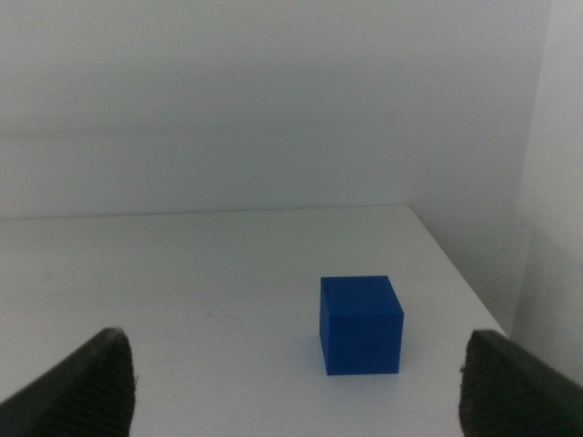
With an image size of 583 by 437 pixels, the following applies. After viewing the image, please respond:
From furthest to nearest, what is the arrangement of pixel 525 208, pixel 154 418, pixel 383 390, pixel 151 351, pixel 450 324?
pixel 525 208, pixel 450 324, pixel 151 351, pixel 383 390, pixel 154 418

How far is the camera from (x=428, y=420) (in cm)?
34.8

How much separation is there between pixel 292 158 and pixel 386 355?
0.319 metres

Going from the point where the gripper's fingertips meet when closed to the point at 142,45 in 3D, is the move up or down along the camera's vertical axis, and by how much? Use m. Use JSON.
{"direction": "up", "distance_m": 0.217}

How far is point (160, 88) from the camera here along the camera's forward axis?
1.963 ft

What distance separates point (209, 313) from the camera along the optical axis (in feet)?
1.500

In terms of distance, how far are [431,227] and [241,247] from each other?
26.1cm

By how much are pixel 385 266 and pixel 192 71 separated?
29.3cm

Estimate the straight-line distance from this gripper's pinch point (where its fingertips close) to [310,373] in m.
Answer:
0.280

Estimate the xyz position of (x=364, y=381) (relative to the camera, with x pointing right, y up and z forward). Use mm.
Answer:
(50, -112, 380)

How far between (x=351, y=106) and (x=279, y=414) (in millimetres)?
381

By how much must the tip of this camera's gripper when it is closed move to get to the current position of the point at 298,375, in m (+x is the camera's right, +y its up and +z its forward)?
(0.003, -0.078, 0.266)

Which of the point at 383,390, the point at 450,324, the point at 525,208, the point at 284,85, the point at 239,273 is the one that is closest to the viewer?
the point at 383,390

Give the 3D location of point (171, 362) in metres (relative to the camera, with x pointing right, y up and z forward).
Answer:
(-0.087, -0.105, 0.397)

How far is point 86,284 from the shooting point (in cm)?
50.2

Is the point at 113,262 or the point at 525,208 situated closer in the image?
the point at 113,262

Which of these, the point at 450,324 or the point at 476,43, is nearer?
the point at 450,324

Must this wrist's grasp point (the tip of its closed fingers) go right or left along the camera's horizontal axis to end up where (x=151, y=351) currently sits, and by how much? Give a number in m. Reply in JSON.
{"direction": "left", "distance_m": 0.107}

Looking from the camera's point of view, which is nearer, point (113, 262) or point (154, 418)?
point (154, 418)

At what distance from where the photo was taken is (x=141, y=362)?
0.397m

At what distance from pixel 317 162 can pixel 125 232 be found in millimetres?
236

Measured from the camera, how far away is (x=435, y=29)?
0.603 meters

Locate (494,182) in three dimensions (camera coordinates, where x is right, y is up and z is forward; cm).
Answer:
(24.6, 4.3, 68.2)

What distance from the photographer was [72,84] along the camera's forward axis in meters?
0.589

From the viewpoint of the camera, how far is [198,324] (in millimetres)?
442

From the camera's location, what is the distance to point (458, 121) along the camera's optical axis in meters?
0.647

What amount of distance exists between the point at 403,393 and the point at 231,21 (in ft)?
1.343
